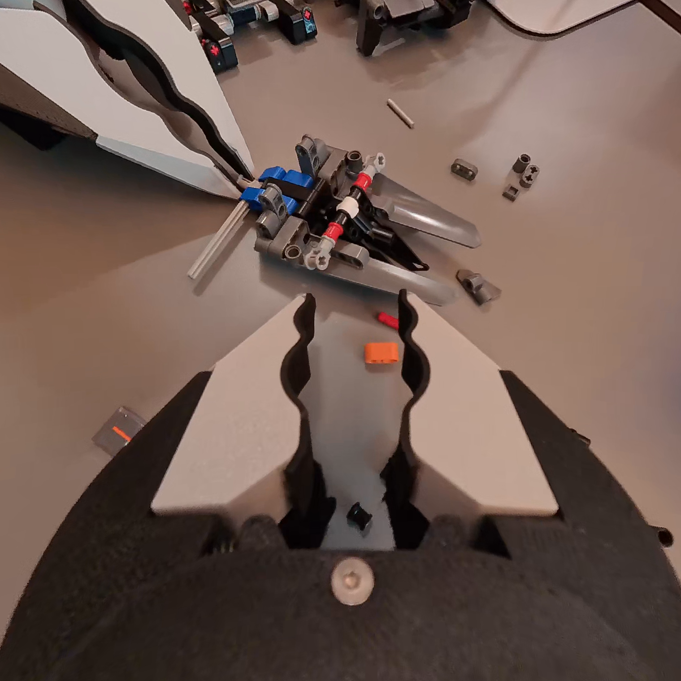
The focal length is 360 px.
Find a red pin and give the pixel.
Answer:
(388, 318)

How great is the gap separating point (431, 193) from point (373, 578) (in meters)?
0.197

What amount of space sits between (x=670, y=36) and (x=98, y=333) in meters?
0.441

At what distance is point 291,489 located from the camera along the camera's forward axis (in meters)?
0.073

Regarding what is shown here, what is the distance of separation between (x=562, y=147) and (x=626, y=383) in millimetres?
151

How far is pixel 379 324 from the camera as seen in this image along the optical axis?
176 mm

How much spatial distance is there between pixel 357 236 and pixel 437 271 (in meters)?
0.047

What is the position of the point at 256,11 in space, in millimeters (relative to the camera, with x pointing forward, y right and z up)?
(225, -52, 208)

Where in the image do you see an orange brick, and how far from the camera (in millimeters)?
(381, 352), 163 millimeters

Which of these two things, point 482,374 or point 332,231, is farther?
point 332,231

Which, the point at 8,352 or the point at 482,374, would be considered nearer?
the point at 482,374

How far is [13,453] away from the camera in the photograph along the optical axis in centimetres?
15.1

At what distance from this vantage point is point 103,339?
0.167 metres

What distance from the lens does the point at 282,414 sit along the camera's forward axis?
81 millimetres

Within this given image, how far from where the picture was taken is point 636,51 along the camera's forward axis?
0.826 ft

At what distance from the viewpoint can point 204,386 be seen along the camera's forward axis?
0.089 metres

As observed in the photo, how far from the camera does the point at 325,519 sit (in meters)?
0.148

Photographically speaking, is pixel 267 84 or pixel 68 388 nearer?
pixel 68 388

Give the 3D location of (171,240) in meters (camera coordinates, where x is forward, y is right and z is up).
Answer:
(0.184, -0.084, 0.051)
